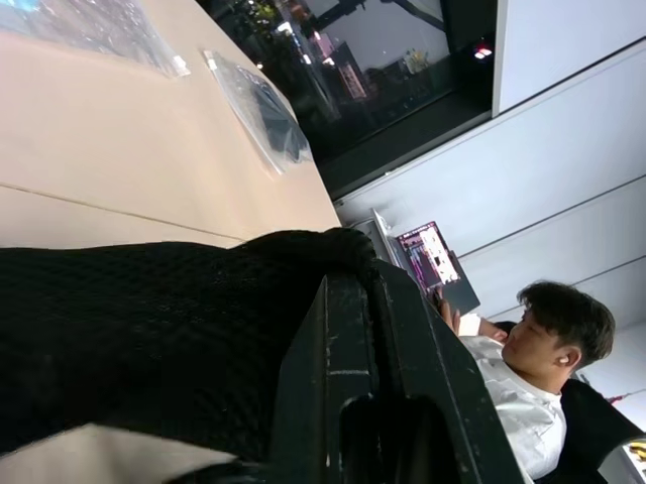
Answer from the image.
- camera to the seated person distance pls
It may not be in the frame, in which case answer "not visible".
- approx. 94.1cm
